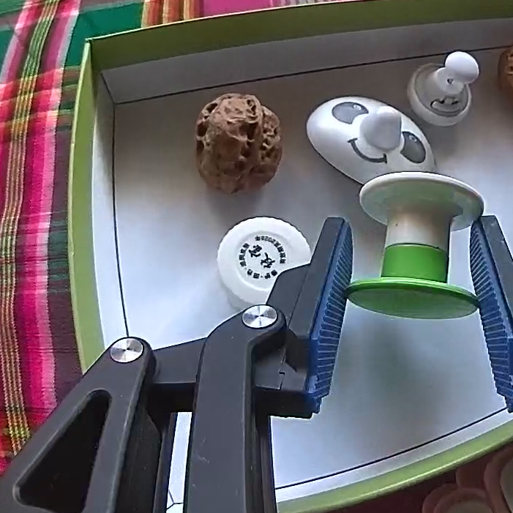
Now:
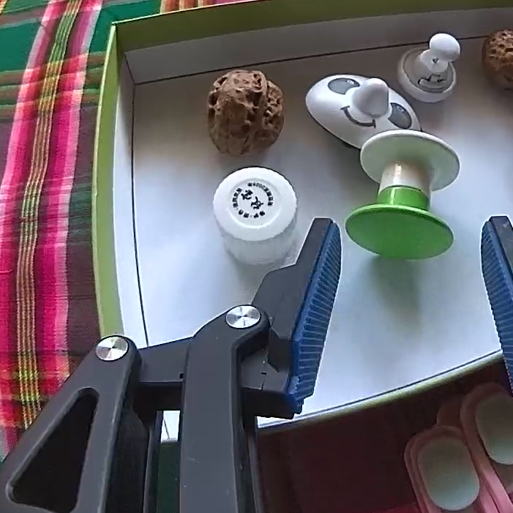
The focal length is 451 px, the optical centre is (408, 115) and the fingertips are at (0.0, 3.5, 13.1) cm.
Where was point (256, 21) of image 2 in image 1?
[249, 35]
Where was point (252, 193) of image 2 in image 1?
[261, 249]
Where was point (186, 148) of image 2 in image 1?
[171, 182]
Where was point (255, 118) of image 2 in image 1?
[250, 152]
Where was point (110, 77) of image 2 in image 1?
[85, 97]
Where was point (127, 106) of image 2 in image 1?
[107, 131]
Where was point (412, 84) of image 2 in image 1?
[423, 106]
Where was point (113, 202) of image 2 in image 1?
[93, 243]
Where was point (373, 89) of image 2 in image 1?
[384, 119]
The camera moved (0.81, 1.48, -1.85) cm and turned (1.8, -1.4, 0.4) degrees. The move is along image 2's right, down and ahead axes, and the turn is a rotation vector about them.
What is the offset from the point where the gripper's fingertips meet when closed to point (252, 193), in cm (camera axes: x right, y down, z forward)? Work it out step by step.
In image 1: (261, 249)
Lens distortion: large, but it has little effect on this depth
Corrected for the turn = (261, 249) rotated by (-1.8, 1.4, -0.4) degrees = (273, 264)
Parallax in y = 264 - 193 = 71 px
Pixels from centre = 264 - 115 = 149 px
Depth = (focal length * move down - pixels from centre * move ahead) / parallax = (451 * 1.48 - 149 * (-1.85)) / 71 = (667.48 - (-275.65)) / 71 = 943.13 / 71 = 13.3 cm
Right of the camera ~ -4.9 cm
Down from the camera ~ 2.4 cm
From the fingertips = (right, down, depth) - fingertips = (-4.9, 2.4, 13.3) - (0.0, 3.5, 13.1) = (-4.9, -1.1, 0.2) cm
Would the fingertips close on that exact spot? maybe
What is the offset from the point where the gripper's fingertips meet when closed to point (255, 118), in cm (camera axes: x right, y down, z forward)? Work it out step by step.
In image 1: (250, 152)
Lens distortion: small
Corrected for the turn = (250, 152) rotated by (-1.8, 1.4, -0.4) degrees = (262, 167)
Parallax in y = 167 - 118 = 49 px
Pixels from centre = 167 - 115 = 52 px
Depth = (focal length * move down - pixels from centre * move ahead) / parallax = (451 * 1.48 - 52 * (-1.85)) / 49 = (667.48 - (-96.2)) / 49 = 763.68 / 49 = 15.6 cm
Right of the camera ~ -5.5 cm
Down from the camera ~ 0.1 cm
From the fingertips = (right, down, depth) - fingertips = (-5.5, 0.1, 15.6) - (0.0, 3.5, 13.1) = (-5.5, -3.4, 2.5) cm
Would the fingertips close on that exact spot? no
